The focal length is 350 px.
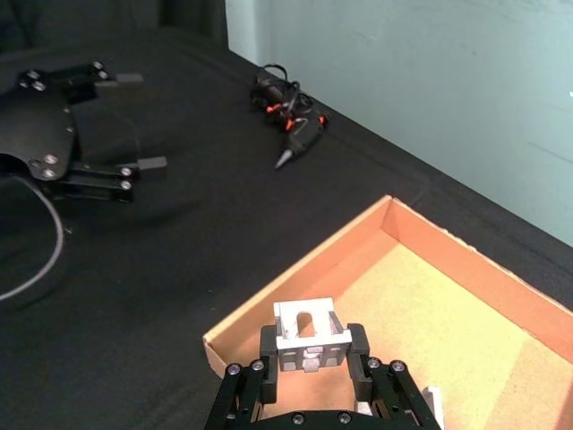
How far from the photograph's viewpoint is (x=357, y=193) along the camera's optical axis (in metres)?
0.374

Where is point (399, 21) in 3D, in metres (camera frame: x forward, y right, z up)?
(0.646, 0.210, 0.358)

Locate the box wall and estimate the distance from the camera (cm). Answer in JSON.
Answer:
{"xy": [305, 268], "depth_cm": 26.1}

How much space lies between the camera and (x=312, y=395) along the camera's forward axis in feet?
0.753

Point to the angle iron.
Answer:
(309, 337)

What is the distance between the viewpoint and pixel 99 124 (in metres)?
0.421

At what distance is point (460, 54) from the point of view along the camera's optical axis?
592mm

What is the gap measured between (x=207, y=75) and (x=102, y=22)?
284 mm

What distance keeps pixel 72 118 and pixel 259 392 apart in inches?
8.13

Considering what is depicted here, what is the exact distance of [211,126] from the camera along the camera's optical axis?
0.437 metres

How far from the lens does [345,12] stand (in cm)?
72.4

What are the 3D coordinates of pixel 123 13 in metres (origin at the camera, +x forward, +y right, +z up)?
(0.651, -0.303, 0.377)

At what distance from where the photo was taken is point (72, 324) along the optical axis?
0.819 ft

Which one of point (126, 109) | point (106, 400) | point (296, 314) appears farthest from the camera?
point (126, 109)

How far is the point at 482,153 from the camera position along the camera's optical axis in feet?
2.102

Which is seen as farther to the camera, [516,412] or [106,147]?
[106,147]

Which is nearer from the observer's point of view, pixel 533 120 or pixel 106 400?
pixel 106 400

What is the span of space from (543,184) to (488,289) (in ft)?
1.383

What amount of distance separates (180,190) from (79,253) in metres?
0.108
